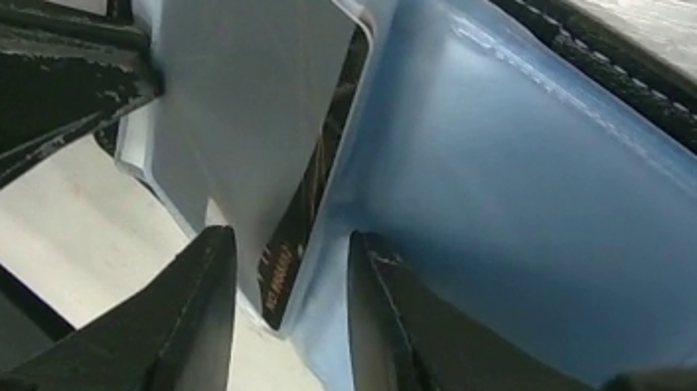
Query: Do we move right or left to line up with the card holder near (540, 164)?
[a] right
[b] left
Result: [a] right
